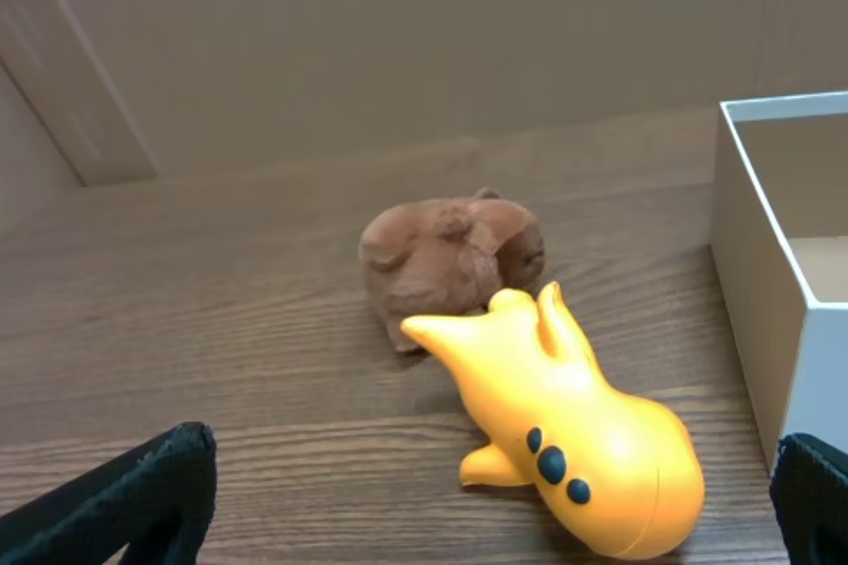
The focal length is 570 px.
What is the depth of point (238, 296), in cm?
43.1
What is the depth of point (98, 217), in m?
0.60
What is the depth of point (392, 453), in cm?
29.1
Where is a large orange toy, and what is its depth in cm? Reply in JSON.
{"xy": [593, 443], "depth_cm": 20.4}
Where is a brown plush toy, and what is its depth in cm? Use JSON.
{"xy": [450, 249], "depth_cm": 32.6}
